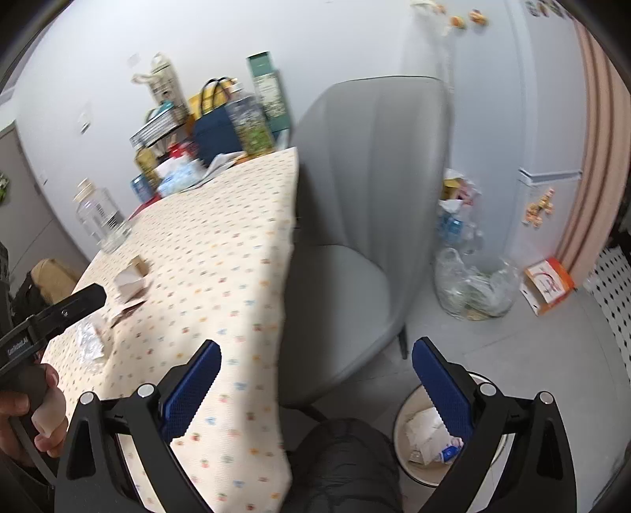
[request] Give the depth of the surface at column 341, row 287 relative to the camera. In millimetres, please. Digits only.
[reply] 607
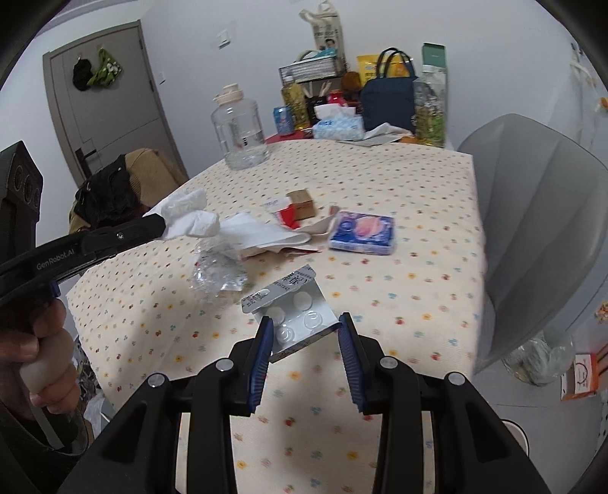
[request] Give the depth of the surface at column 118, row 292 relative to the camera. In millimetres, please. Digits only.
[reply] 288
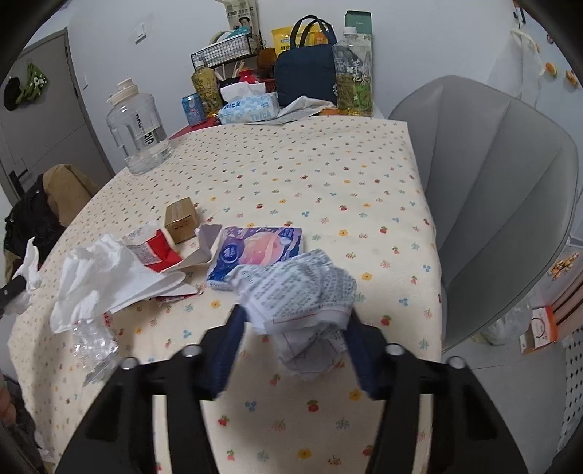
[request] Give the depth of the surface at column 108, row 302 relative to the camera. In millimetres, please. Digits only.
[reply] 117
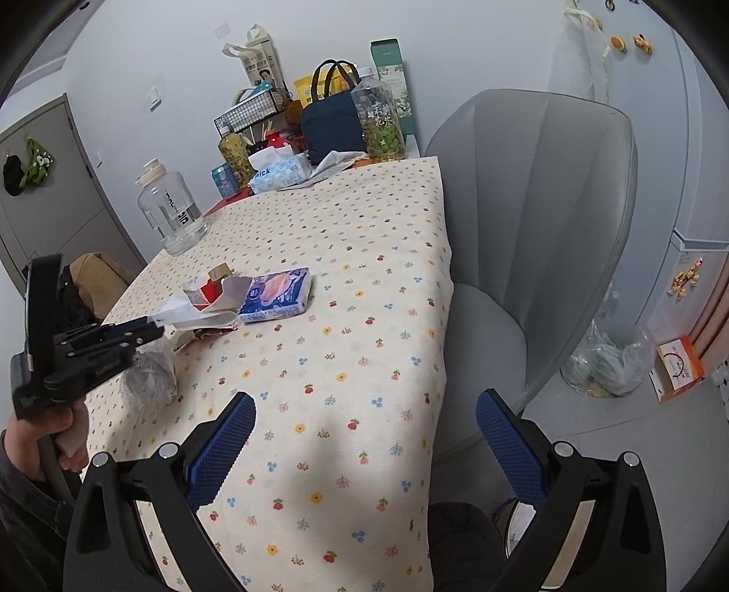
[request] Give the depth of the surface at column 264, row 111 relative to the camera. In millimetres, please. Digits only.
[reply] 716
